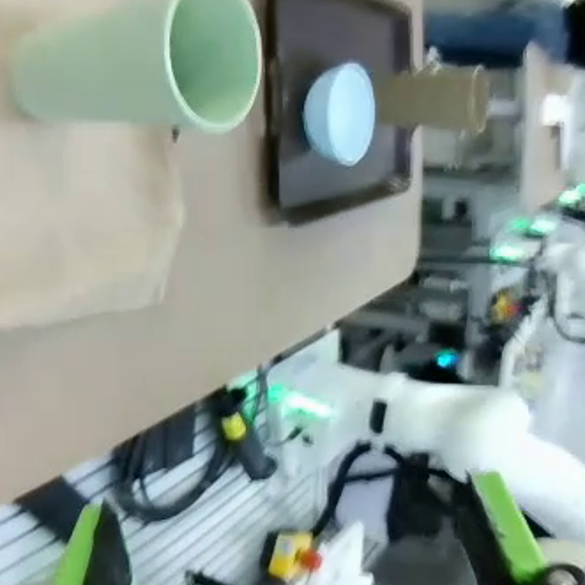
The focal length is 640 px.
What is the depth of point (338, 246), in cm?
89.0
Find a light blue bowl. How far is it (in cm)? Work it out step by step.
Location: (340, 110)
Opposite edges: (340, 66), (340, 163)
Size in pixels = 163 - 66 = 97 px
Actual size ~ 11.1 cm
Distance = focal length * actual size / size in pixels = 640 * 11.1 / 97 = 73.2 cm
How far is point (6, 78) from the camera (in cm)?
42.3
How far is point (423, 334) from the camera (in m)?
2.464
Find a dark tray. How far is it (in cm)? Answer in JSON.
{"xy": [324, 25], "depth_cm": 74.1}
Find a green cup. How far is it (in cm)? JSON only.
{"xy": [112, 62], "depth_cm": 33.4}
